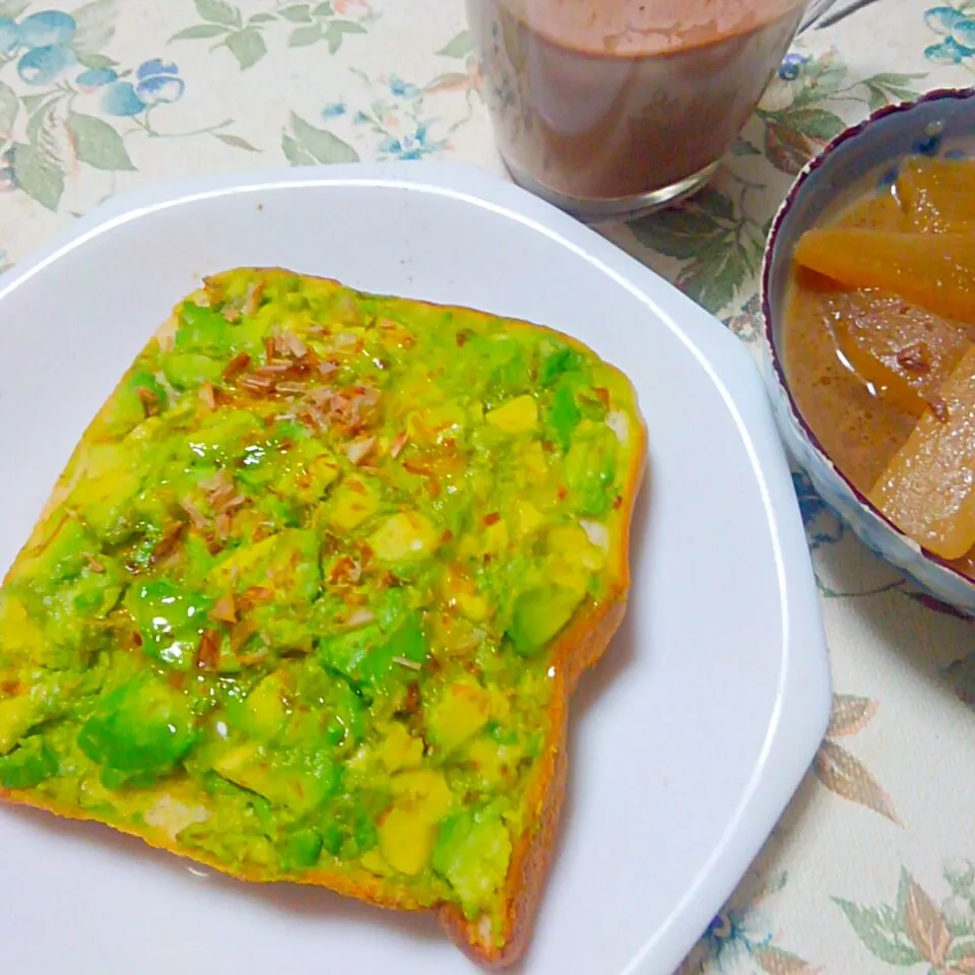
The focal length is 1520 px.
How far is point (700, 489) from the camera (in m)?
0.342
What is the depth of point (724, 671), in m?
0.326
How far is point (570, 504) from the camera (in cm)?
31.9
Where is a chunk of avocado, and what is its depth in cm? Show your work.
Pixel: (281, 774)
Opposite edges: (215, 762), (337, 785)
Size in pixels = sqrt((337 - 215)**2 + (785 - 762)**2) = 124 px
Real size ~ 2.4 cm
Distance = focal length * real size / size in pixels = 1520 * 2.4 / 124 = 29.4 cm
